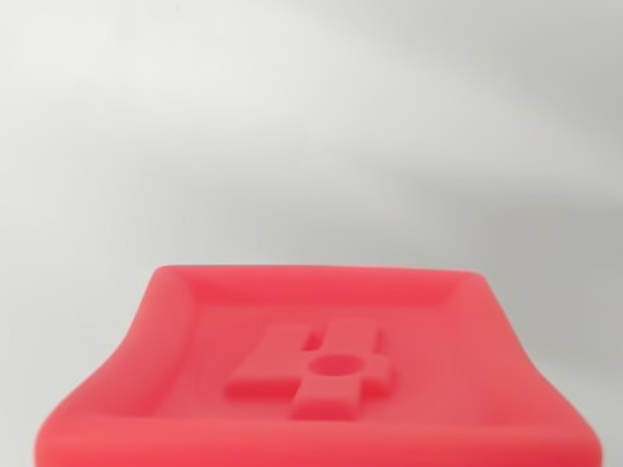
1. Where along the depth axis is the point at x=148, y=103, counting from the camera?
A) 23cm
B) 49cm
A)
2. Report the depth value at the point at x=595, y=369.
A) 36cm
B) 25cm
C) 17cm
B)
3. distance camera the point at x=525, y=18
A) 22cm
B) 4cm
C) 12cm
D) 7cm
A)
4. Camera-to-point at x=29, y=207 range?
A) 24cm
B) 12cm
A)
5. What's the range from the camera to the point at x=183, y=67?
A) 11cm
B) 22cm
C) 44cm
B)
